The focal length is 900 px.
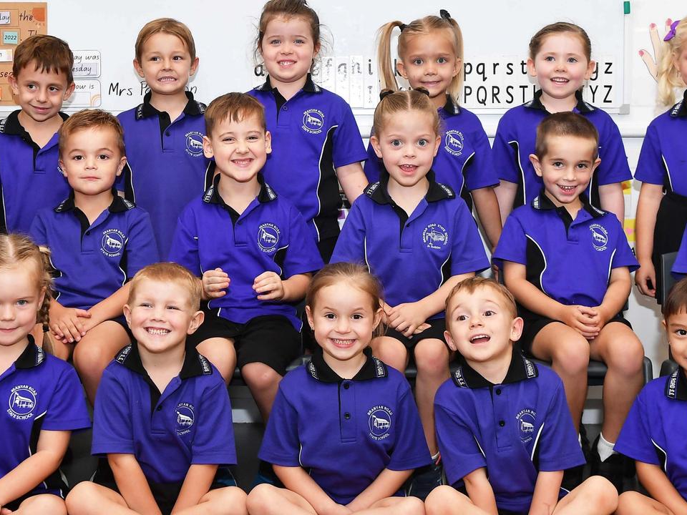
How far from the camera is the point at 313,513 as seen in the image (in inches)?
91.8

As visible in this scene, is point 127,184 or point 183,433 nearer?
point 183,433

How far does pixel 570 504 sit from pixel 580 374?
515 mm

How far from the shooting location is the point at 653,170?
3.33m

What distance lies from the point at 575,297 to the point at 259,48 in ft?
4.95

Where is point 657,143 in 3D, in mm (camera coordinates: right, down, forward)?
(1150, -419, 3326)

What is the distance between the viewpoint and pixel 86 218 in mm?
2970

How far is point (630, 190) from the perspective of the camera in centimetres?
398

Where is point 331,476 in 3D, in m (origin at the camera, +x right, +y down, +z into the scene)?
(-0.03, 0.60, 2.49)

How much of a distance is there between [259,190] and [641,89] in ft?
6.02

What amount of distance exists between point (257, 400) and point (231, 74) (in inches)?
67.5

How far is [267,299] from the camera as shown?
9.29 feet

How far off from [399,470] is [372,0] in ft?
7.16

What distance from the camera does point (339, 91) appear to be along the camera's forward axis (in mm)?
3907

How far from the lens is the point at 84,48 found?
3856 mm

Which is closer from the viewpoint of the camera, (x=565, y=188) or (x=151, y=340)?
(x=151, y=340)

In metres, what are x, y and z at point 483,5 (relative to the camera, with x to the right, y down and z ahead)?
(0.60, -1.08, 3.85)

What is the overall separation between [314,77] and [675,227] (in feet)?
5.28

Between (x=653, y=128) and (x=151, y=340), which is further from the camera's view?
(x=653, y=128)

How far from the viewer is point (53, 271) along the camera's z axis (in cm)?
293

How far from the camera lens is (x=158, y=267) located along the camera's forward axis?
100 inches
